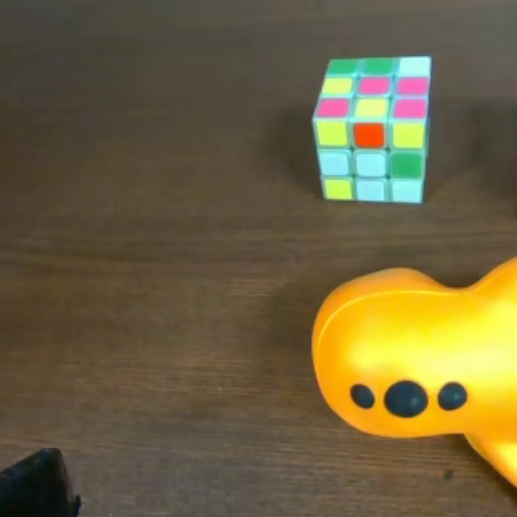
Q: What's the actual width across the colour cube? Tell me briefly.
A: Side to side, the width of the colour cube is about 57mm.
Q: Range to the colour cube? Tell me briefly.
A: Looking through the camera, the colour cube is about 268mm away.
